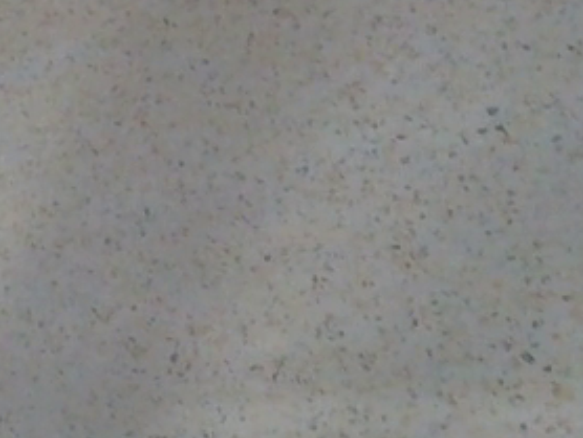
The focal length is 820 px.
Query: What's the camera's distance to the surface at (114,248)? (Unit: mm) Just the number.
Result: 423
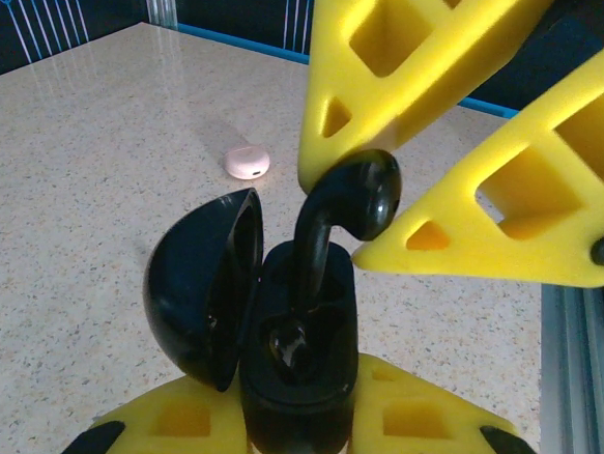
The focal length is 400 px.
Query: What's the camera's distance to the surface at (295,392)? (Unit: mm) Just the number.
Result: 61
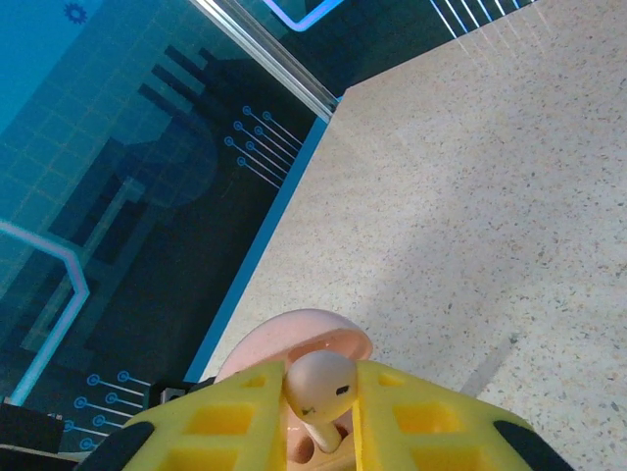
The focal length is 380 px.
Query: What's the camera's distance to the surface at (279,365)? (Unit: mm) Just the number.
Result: 87
